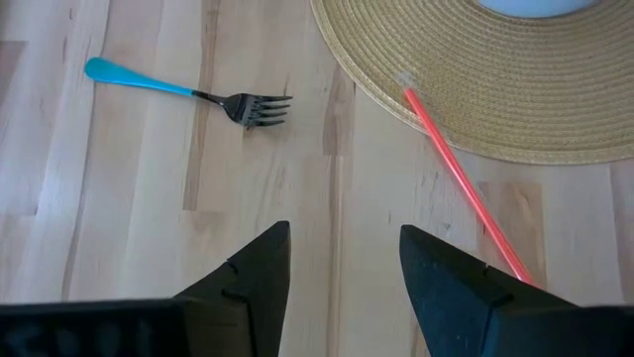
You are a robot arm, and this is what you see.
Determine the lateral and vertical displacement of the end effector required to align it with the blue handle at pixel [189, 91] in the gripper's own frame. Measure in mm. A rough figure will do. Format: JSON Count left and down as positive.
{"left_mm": 118, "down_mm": -35}
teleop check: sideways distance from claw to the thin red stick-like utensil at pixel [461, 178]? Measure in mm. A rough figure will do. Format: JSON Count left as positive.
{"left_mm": -88}
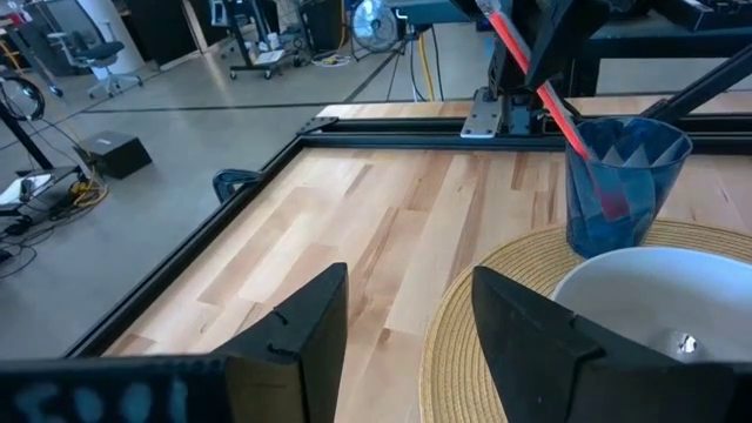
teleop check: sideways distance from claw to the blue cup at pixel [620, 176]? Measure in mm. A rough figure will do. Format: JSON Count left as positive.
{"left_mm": -176}
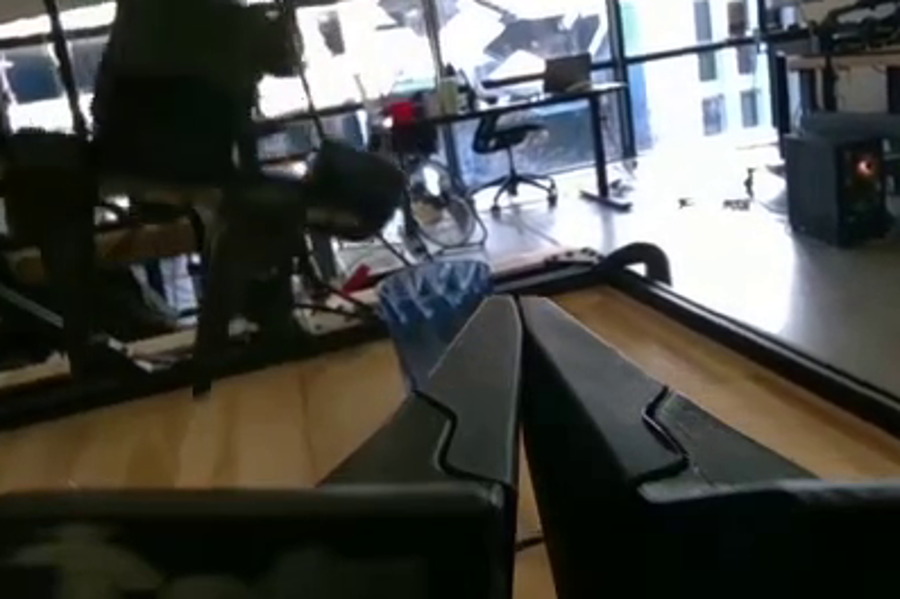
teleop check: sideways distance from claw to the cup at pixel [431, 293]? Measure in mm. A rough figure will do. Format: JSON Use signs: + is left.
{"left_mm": 34}
